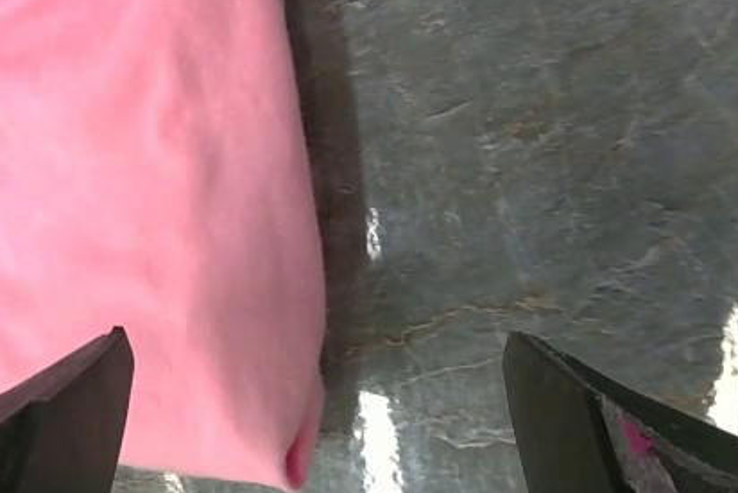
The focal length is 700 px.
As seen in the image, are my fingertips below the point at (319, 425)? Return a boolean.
False.
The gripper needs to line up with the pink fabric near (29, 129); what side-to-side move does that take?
Left 3.0 inches.
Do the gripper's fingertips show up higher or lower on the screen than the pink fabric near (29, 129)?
Lower.
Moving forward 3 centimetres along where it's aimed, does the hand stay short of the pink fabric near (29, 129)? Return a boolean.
True
